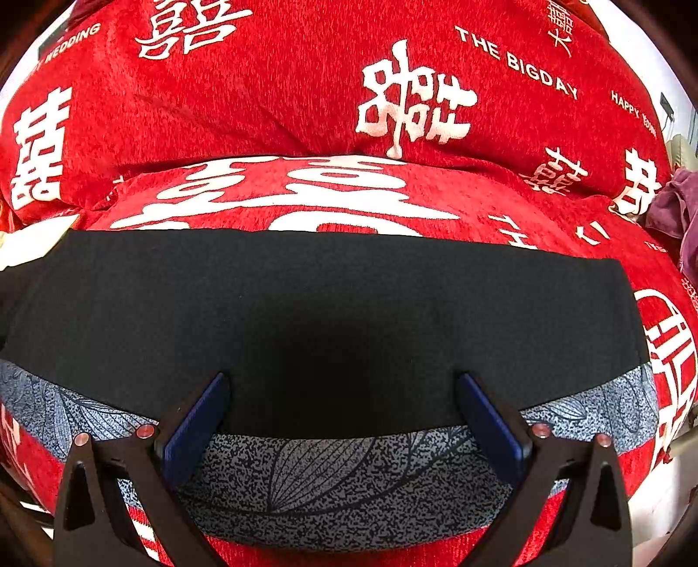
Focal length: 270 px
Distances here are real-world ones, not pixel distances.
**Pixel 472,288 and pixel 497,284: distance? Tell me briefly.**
~0.8 inches

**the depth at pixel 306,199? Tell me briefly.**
9.7 inches from the camera.

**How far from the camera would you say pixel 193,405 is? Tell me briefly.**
About 3.1 inches from the camera.

